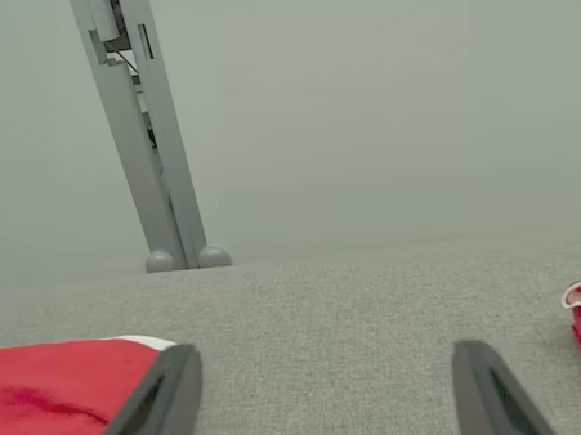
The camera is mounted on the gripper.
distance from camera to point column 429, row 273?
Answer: Along the camera's viewing axis, point column 429, row 273 is 42 cm out.
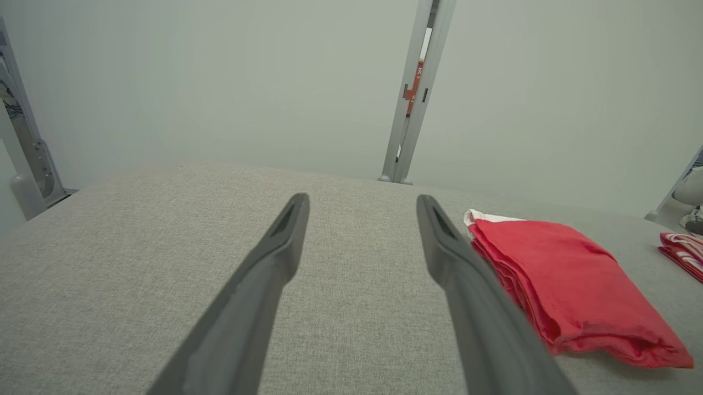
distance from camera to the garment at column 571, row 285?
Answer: Along the camera's viewing axis, the garment at column 571, row 285 is 23 cm out.
